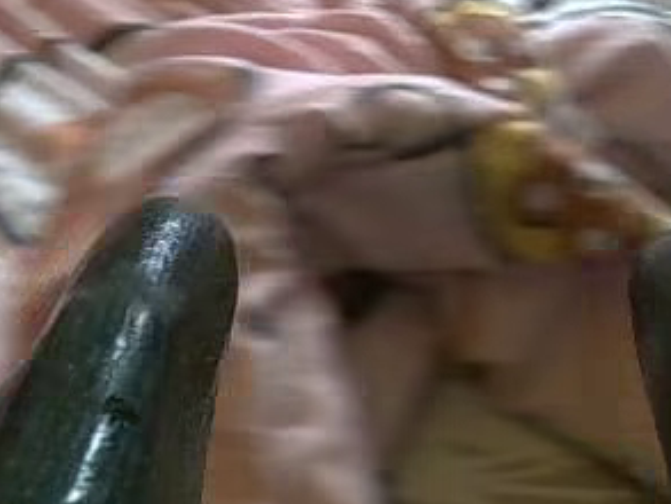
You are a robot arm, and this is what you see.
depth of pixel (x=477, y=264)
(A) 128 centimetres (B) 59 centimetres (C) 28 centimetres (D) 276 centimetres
(C) 28 centimetres
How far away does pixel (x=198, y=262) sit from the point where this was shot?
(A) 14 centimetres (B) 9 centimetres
(B) 9 centimetres
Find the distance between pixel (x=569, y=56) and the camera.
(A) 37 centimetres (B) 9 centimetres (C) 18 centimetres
(A) 37 centimetres
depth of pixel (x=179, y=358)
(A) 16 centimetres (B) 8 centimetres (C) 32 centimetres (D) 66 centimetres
(B) 8 centimetres
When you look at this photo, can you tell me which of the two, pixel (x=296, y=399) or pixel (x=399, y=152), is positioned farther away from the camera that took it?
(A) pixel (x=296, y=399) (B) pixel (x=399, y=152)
(B) pixel (x=399, y=152)
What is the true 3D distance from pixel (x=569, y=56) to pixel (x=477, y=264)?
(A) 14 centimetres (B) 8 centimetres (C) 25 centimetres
(A) 14 centimetres
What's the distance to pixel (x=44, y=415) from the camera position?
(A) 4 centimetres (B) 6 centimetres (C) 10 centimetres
(B) 6 centimetres
